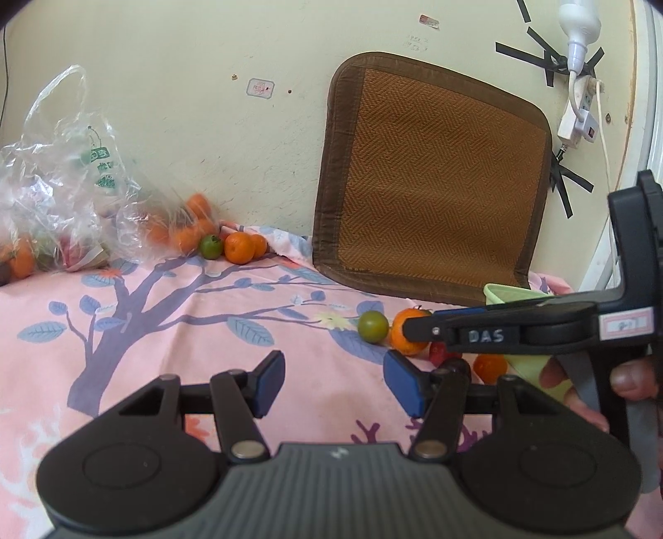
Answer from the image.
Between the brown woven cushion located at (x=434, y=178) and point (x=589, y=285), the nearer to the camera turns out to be the brown woven cushion located at (x=434, y=178).
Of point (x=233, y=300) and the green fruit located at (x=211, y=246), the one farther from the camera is the green fruit located at (x=211, y=246).
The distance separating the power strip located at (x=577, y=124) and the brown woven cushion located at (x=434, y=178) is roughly 29.2 cm.
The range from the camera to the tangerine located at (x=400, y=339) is 23.5 cm.
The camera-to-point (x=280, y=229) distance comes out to 43.4 cm.
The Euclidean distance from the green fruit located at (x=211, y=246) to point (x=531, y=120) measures 51.6 cm.
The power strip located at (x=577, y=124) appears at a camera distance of 34.7 cm.
